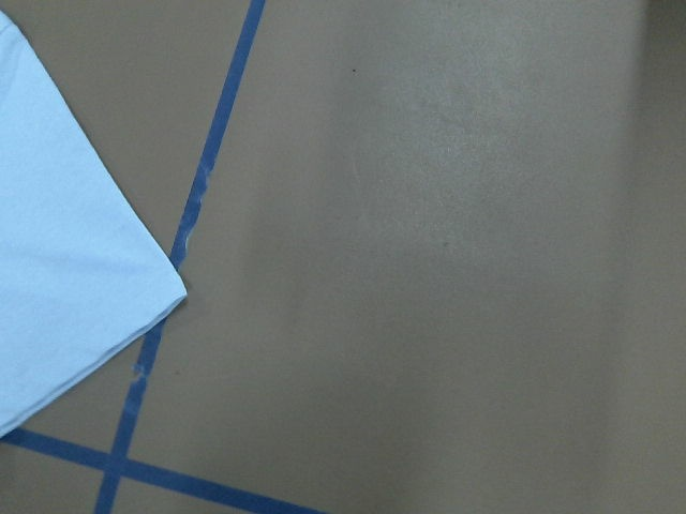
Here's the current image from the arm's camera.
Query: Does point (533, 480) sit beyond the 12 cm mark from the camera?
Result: Yes
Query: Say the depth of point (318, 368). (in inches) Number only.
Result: 11.3
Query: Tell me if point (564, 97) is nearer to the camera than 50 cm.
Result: Yes
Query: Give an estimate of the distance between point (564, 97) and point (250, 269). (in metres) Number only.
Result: 0.223
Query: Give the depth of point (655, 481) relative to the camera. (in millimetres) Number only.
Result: 267
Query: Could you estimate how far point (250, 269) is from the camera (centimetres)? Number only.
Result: 29.9
